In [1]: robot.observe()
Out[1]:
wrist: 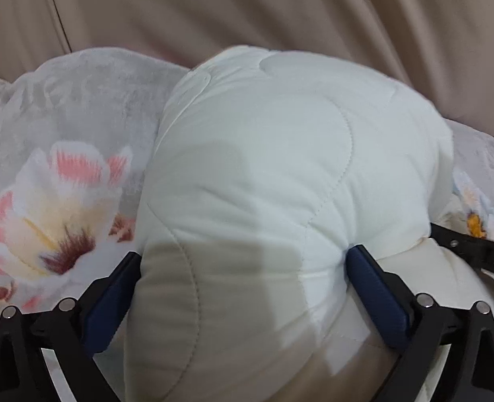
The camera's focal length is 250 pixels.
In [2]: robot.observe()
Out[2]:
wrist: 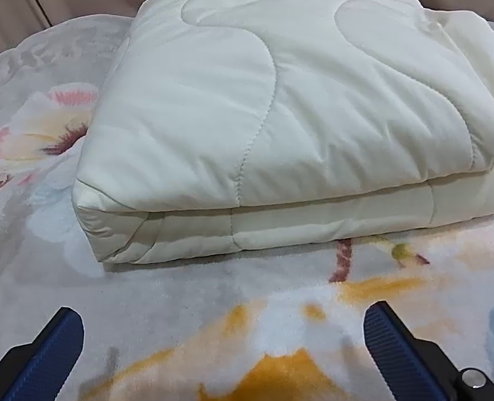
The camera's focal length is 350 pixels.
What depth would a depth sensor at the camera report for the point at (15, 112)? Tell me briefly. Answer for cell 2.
Estimated at 356 millimeters.
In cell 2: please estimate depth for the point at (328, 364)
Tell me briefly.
Somewhere near 134 millimeters.
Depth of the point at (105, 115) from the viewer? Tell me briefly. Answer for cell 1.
It's 235 millimeters away.
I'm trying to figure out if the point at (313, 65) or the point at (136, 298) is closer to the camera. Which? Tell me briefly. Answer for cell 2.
The point at (313, 65) is closest.
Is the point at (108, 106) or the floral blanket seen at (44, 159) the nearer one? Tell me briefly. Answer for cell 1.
The floral blanket seen at (44, 159), I think.
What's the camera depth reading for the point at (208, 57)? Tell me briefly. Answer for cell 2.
Roughly 152 millimeters from the viewpoint.
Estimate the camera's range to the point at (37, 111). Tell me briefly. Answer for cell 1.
About 209 millimeters from the camera.
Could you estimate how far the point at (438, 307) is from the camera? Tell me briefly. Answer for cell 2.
Maybe 148 millimeters.
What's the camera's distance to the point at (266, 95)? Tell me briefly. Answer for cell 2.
Close to 144 millimeters.
